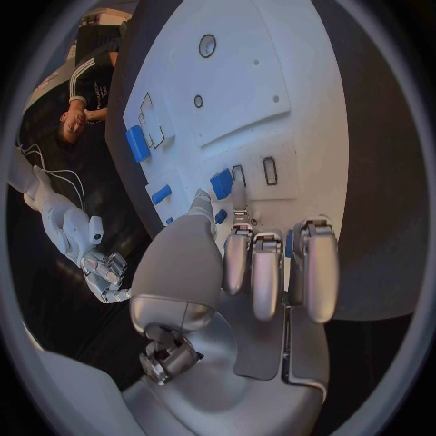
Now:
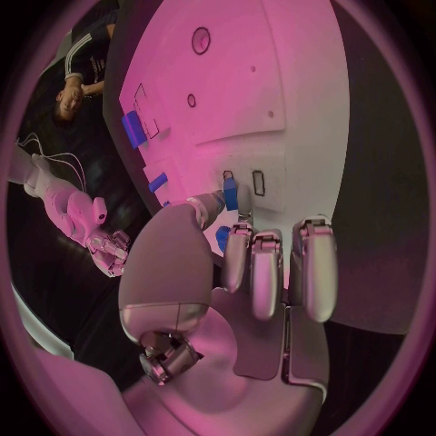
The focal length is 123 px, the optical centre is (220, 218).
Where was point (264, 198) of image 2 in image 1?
[277, 187]
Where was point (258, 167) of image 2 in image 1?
[268, 154]
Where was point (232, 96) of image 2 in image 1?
[238, 89]
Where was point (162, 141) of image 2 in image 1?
[166, 151]
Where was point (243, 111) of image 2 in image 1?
[250, 101]
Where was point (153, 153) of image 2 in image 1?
[156, 167]
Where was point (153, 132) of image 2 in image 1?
[159, 140]
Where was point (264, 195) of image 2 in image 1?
[277, 184]
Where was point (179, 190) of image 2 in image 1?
[183, 202]
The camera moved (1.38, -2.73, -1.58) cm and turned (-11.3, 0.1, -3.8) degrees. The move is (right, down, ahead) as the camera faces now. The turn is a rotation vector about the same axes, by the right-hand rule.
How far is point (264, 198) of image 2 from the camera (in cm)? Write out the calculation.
In image 1: (277, 187)
Lens distortion: too large to triangulate
Estimated depth ≈ 12.8 cm
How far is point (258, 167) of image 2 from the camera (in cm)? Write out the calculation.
In image 1: (268, 154)
Lens distortion: too large to triangulate
Estimated depth ≈ 11.3 cm
